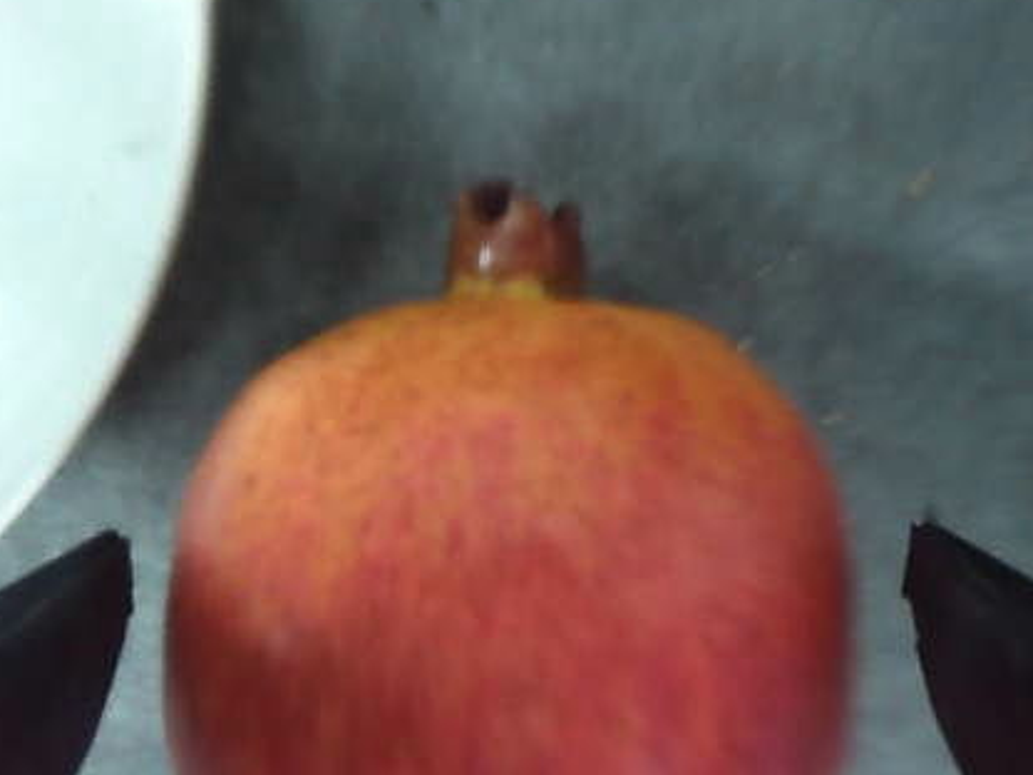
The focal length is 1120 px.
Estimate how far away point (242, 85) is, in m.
0.166
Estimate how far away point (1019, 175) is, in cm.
15.6
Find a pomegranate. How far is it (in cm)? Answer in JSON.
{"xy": [507, 597], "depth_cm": 9.5}
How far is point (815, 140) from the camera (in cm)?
15.8
